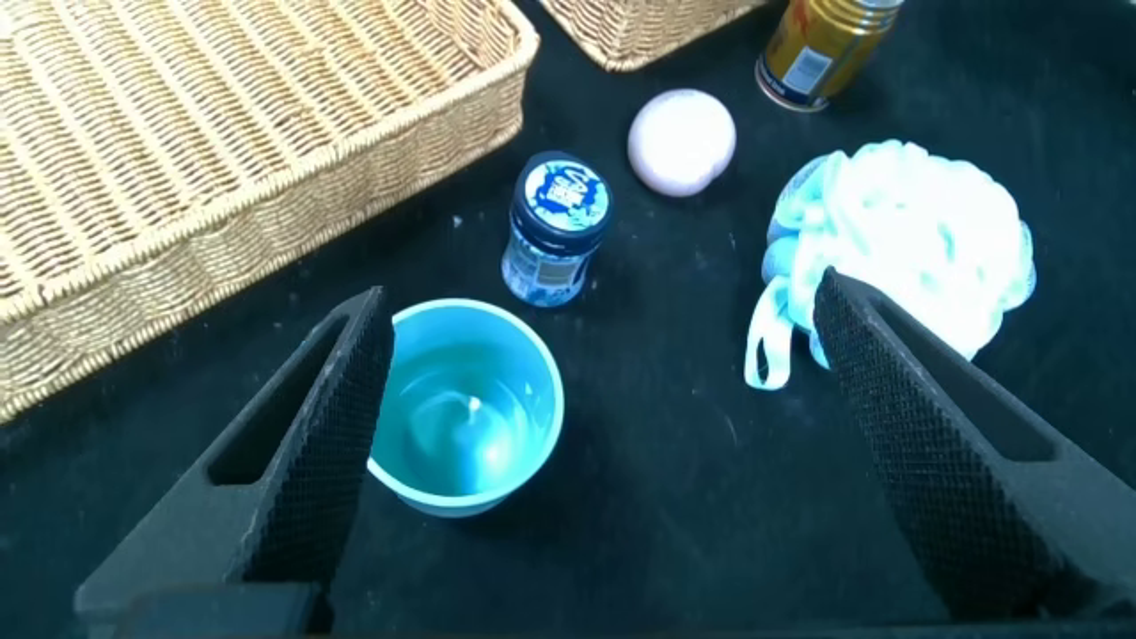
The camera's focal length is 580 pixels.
[request] Can the hand, opened 8 cm, get around the small blue-lidded jar? Answer yes or no.
[reply] yes
